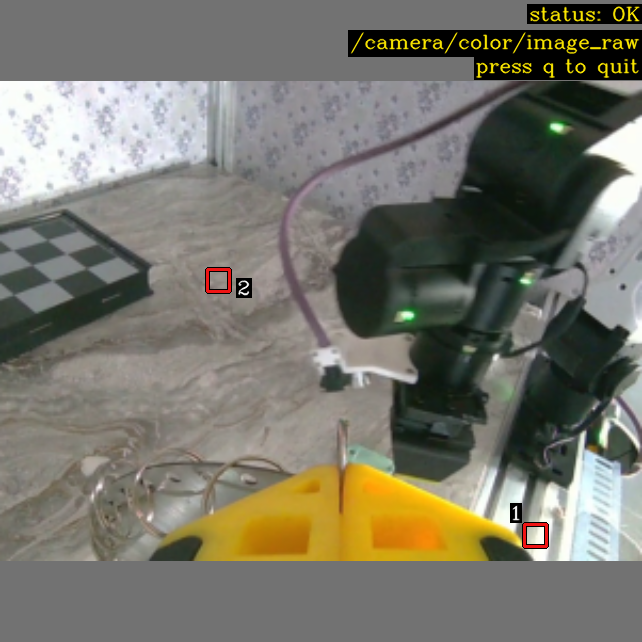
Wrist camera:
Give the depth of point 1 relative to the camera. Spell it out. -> thirty-nine centimetres
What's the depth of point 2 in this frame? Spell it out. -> sixty-one centimetres
